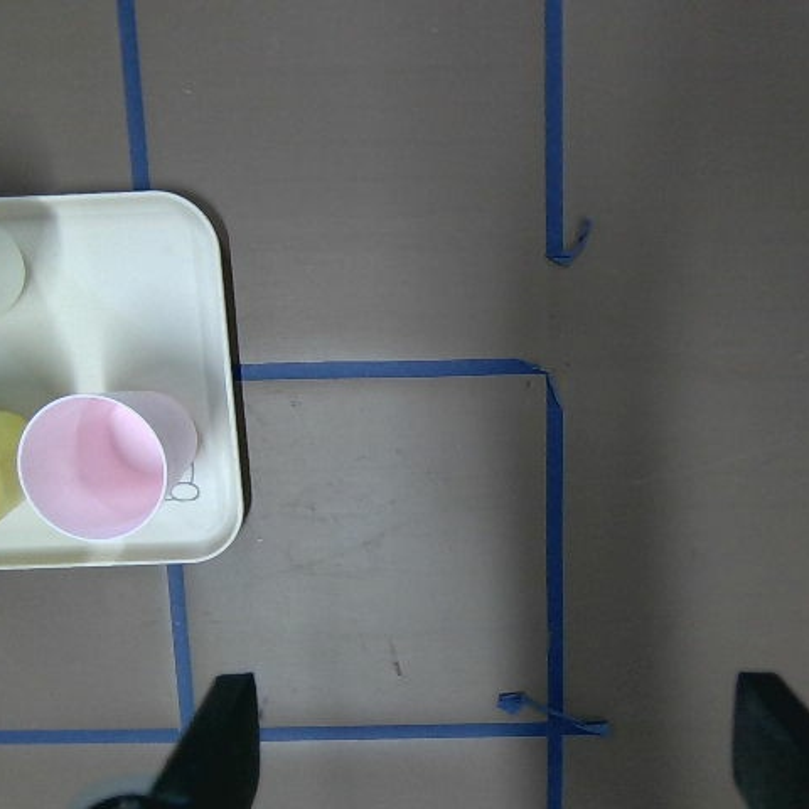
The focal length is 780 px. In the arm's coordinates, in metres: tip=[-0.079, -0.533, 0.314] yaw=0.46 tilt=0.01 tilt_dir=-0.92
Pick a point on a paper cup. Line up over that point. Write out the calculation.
Paper cup: at (103, 455)
Going straight down, the gripper lands at: (465, 437)
Gap right in the image ≈ -0.216 m
Gap up in the image ≈ -0.004 m
Image right, in the arm's axes = (cos(yaw), sin(yaw)) = (cos(0.46), sin(0.46)) = (0.896, 0.444)
Image up, in the arm's axes = (-sin(yaw), cos(yaw)) = (-0.444, 0.896)
Move = gap right × image right + gap up × image up = -0.216 × (0.896, 0.444) + (-0.004) × (-0.444, 0.896) = (-0.192, -0.099) m
Target = tip + move = (-0.079, -0.533) + (-0.192, -0.099) = (-0.271, -0.632) m
Distance to move = √((-0.192)² + (-0.099)²) = 0.216 m
Already lined up (within 0.02 m)? 0.216 ≥ 0.02, so no
